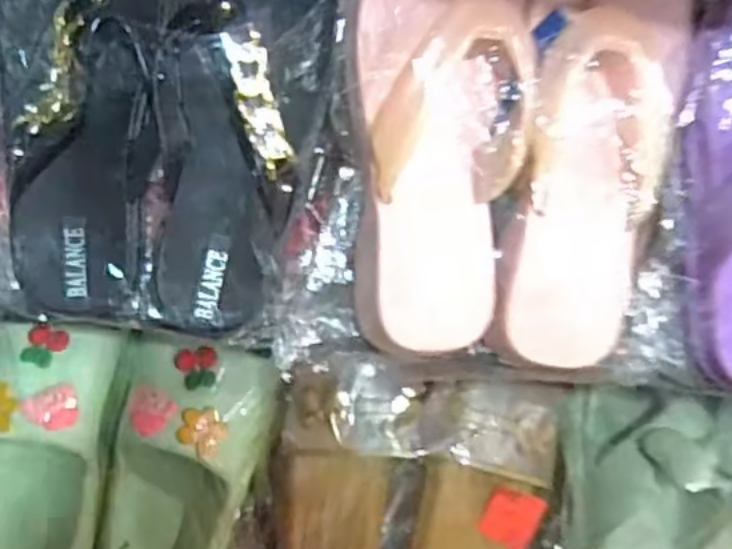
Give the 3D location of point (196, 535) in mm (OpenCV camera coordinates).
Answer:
(-115, 177, 566)

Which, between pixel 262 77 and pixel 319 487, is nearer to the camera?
pixel 262 77

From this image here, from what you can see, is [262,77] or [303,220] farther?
[303,220]

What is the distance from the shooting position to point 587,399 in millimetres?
612

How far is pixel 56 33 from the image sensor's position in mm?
436

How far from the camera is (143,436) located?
1.728 ft

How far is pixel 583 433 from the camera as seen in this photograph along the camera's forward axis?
23.93 inches

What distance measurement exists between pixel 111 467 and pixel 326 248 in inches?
9.14

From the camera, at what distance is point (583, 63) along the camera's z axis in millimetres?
450

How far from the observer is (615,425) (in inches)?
24.64

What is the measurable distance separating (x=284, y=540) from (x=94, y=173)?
0.31 m

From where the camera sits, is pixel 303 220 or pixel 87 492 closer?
pixel 303 220

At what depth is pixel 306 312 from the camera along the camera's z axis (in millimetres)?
489

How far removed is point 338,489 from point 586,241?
0.852 feet

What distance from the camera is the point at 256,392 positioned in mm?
570

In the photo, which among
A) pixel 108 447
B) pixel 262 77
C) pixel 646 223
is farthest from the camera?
pixel 108 447

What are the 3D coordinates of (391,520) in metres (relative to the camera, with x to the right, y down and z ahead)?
(0.020, 0.196, 0.676)

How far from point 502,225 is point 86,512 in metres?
0.34

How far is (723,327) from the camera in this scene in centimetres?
50.7

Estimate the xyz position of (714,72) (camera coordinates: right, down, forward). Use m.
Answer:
(0.193, -0.112, 0.492)

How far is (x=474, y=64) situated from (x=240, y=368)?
252mm

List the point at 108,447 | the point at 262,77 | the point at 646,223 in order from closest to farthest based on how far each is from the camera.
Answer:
the point at 262,77
the point at 646,223
the point at 108,447

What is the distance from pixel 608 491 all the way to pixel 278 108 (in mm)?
347
